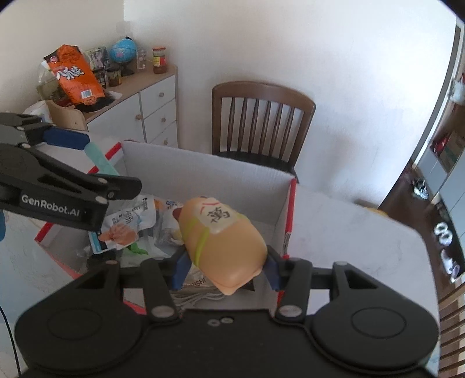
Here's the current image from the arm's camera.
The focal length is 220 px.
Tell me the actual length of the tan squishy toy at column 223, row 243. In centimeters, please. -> 6.2 cm.
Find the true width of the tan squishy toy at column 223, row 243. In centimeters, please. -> 4.0 cm.
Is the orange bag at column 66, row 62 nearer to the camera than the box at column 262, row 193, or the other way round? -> The box.
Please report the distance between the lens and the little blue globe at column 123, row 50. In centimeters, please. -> 77.0 cm.
